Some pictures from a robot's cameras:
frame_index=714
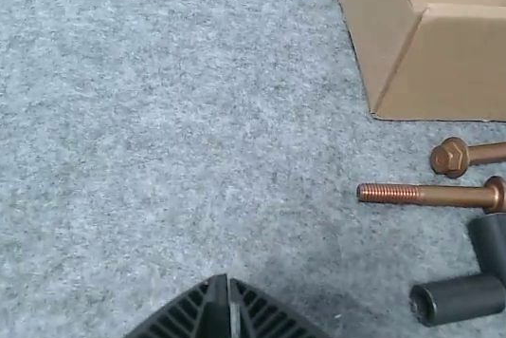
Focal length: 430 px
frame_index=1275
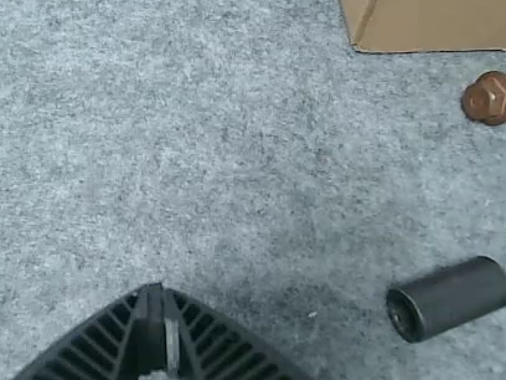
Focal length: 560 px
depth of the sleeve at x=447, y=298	7 inches
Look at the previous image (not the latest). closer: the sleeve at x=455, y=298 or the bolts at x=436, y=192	the sleeve
